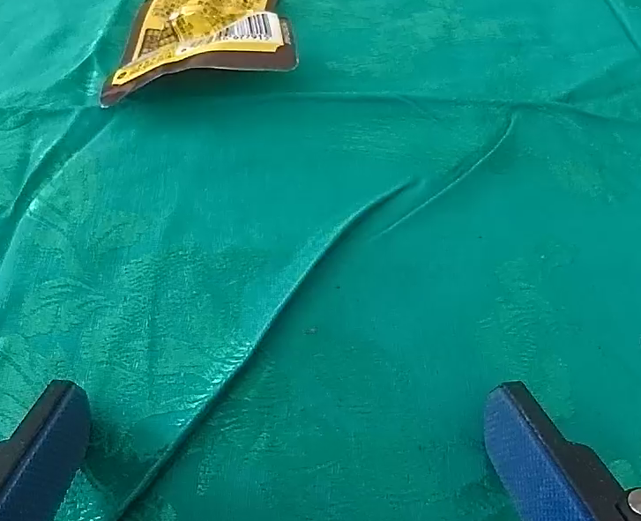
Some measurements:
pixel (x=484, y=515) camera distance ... 0.103 meters
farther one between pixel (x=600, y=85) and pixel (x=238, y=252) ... Pixel (x=600, y=85)
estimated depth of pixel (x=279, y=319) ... 0.128 meters
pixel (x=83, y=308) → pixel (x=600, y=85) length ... 0.200 meters
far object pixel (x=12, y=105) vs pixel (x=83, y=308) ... Pixel (x=12, y=105)
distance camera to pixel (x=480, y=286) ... 0.135 meters
